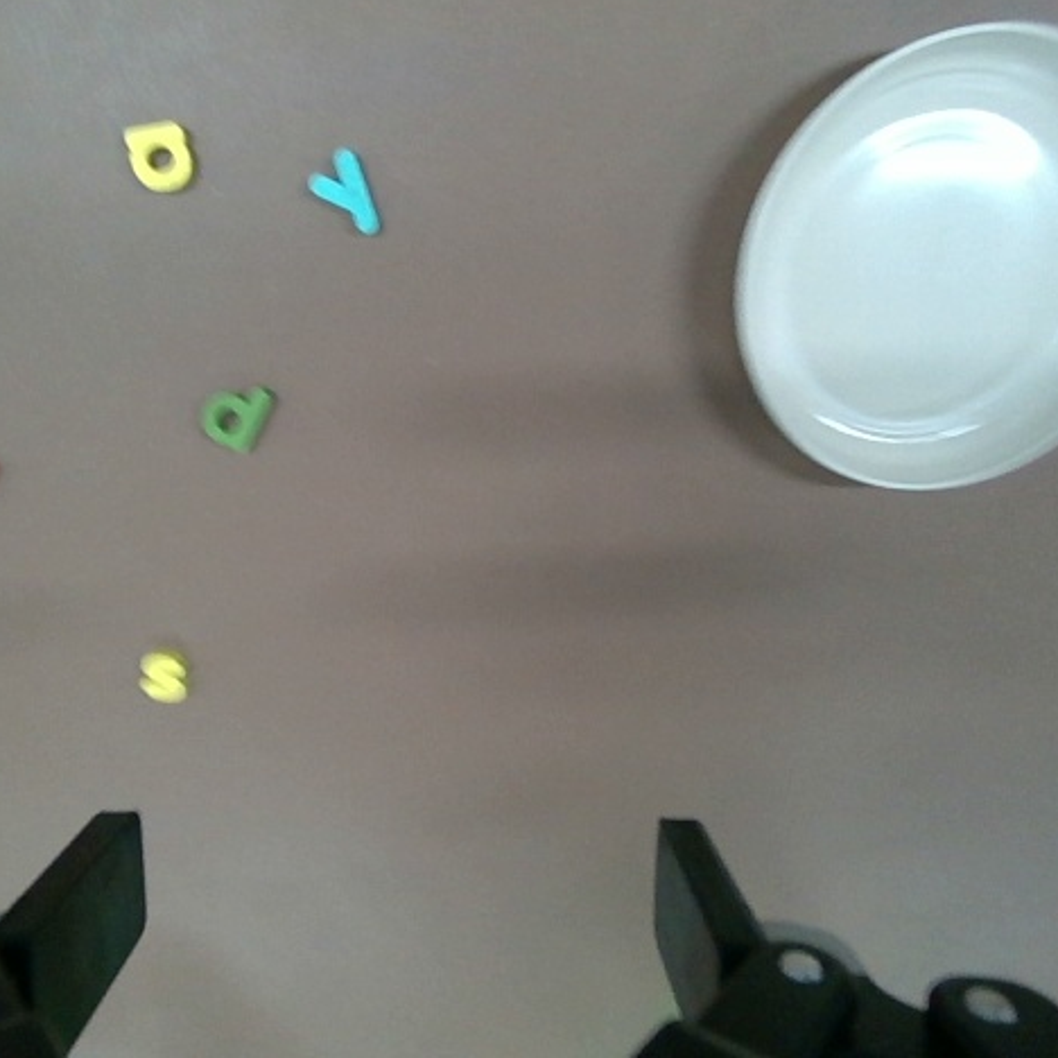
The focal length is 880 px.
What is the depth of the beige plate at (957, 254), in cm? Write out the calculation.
Real size: about 19.9 cm
Edge pixels: (958, 30), (958, 487)
Size in pixels = 487 - 30 = 457 px
Distance = focal length * real size / size in pixels = 880 * 19.9 / 457 = 38.3 cm
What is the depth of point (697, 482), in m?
0.44
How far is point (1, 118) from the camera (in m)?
0.37
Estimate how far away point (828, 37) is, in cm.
37.0
